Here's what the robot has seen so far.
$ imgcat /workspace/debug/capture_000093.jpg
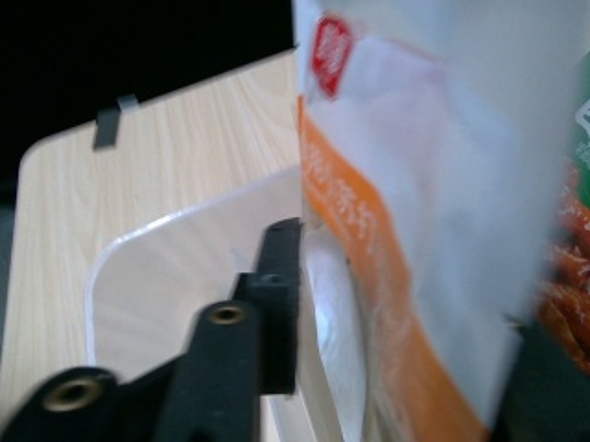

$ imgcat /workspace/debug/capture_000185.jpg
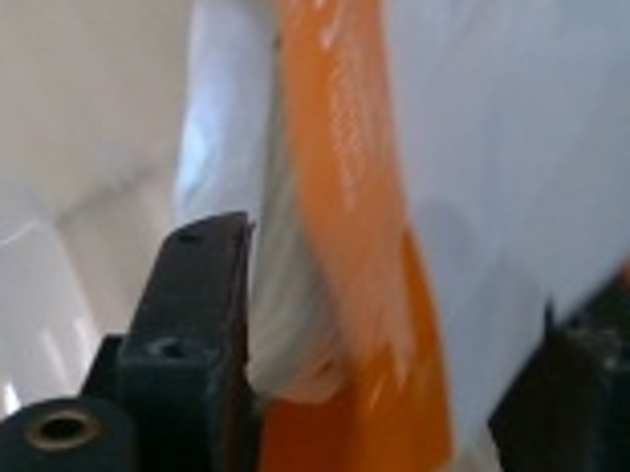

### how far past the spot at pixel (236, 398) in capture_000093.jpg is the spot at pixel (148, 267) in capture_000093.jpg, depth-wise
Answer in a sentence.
The spot at pixel (148, 267) in capture_000093.jpg is more remote from the camera than the spot at pixel (236, 398) in capture_000093.jpg by 16 cm.

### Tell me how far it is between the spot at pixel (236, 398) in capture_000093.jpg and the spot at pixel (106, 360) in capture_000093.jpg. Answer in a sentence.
In the real scene, the spot at pixel (236, 398) in capture_000093.jpg and the spot at pixel (106, 360) in capture_000093.jpg are separated by 15 cm, point to point.

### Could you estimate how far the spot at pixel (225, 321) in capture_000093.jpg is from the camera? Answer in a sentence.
The spot at pixel (225, 321) in capture_000093.jpg has a depth from the camera of 7 cm.

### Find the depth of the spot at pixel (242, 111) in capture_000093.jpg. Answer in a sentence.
Looking through the camera, the spot at pixel (242, 111) in capture_000093.jpg is about 35 cm away.

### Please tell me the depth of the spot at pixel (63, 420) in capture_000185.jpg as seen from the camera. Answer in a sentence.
The depth of the spot at pixel (63, 420) in capture_000185.jpg is 7 cm.

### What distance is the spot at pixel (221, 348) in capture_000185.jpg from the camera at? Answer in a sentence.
The spot at pixel (221, 348) in capture_000185.jpg lies at roughly 8 cm from the camera.

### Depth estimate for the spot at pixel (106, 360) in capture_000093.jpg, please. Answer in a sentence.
The distance from the camera to the spot at pixel (106, 360) in capture_000093.jpg comes out to 18 cm.

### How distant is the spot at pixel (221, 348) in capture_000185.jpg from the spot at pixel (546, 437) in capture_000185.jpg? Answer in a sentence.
The spot at pixel (546, 437) in capture_000185.jpg and the spot at pixel (221, 348) in capture_000185.jpg are 3 cm apart.

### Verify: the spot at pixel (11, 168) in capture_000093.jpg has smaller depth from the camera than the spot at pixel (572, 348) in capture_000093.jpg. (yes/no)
no

